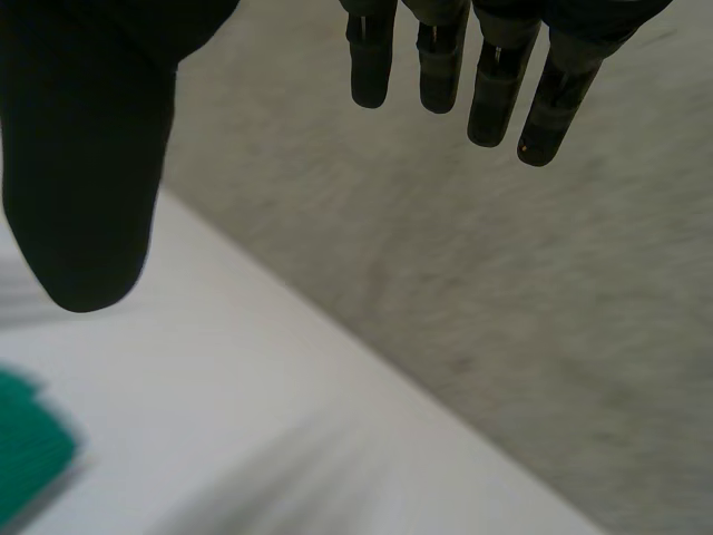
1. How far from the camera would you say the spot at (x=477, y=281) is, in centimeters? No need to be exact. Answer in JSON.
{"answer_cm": 64}
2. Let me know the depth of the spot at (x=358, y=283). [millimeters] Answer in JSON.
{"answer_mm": 712}
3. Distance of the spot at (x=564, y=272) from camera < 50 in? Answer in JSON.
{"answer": true}
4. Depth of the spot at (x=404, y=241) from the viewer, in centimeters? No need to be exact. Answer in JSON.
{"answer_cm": 68}
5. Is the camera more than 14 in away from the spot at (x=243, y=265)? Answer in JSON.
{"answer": true}
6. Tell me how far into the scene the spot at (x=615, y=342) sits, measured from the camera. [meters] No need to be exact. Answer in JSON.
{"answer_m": 0.57}
